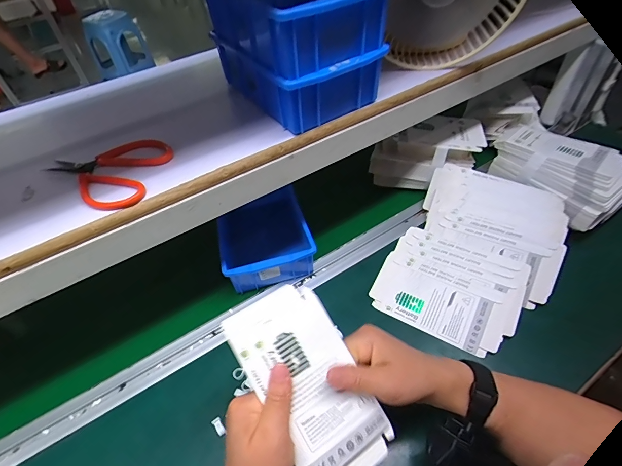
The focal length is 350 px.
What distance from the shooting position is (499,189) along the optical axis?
549 mm

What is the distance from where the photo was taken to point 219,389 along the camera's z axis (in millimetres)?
411

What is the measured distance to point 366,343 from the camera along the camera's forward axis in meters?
0.322

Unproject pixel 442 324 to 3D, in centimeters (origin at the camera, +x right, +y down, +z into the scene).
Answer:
(17.3, 12.1, 46.1)

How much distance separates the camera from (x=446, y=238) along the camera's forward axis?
521 millimetres

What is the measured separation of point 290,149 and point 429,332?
0.296m

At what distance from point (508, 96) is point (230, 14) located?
0.550m

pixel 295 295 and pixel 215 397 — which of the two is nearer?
pixel 295 295

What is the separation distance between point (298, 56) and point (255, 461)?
342 mm

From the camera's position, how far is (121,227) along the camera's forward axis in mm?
330

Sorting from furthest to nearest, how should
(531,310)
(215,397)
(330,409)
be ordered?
(531,310)
(215,397)
(330,409)

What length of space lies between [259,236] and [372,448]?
367 millimetres

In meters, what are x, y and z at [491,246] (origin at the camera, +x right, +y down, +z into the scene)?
(0.260, 0.020, 0.503)

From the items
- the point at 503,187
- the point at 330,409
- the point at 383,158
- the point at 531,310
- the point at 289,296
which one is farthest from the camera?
the point at 383,158

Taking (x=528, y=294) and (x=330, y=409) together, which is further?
(x=528, y=294)

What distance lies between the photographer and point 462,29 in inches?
18.40

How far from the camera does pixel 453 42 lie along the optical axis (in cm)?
47.4

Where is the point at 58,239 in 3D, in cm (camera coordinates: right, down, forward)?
(-21.9, 0.6, 30.2)

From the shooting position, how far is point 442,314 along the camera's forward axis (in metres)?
0.468

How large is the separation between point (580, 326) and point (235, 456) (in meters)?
0.447

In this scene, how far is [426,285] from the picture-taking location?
49.1cm

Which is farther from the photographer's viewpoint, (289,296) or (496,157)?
(496,157)

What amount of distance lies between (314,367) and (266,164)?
0.700 ft
